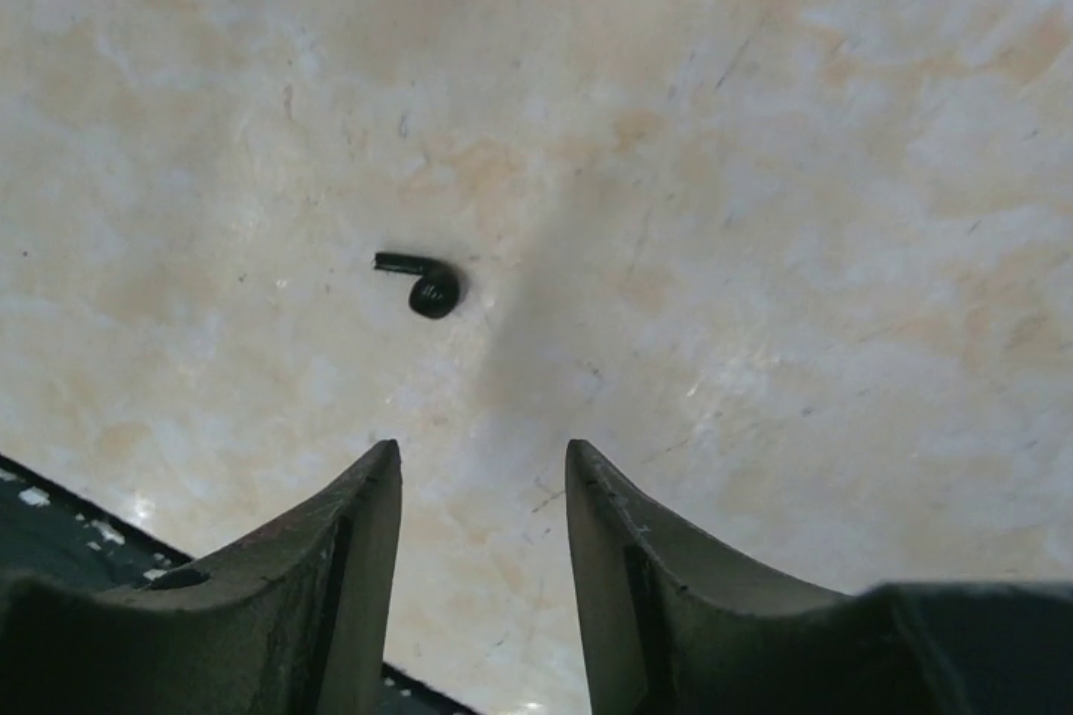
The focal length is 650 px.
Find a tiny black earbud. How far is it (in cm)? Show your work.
Location: (437, 289)
Opposite edges: (412, 309), (421, 257)
Apparent size = √((421 - 412)² + (309 - 257)²) = 53 px
Actual size ≈ 1.8 cm
Depth = focal length × actual size / apparent size = 650 × 1.8 / 53 = 22.1 cm
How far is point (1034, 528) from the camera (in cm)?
20.6
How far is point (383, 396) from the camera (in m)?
0.224
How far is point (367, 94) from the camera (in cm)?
20.5
